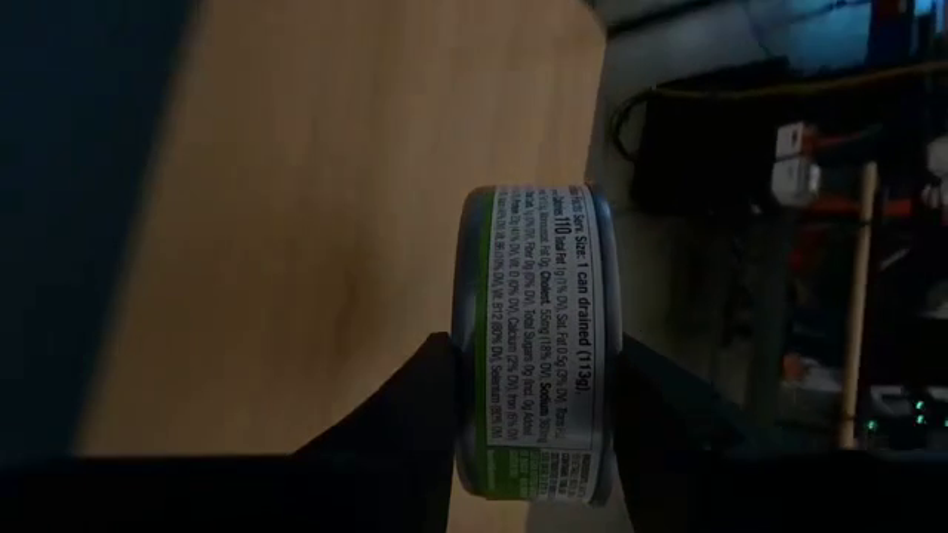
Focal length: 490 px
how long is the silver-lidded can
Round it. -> 0.07 m
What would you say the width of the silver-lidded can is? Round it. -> 0.03 m
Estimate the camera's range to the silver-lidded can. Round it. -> 0.09 m
